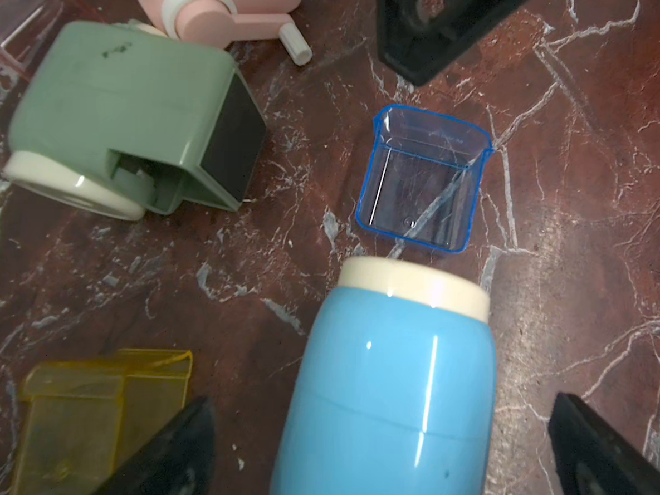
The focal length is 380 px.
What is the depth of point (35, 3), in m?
0.191
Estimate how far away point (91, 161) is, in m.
0.136
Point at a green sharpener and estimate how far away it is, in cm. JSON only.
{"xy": [137, 128], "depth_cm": 13.7}
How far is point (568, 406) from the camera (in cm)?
8.8
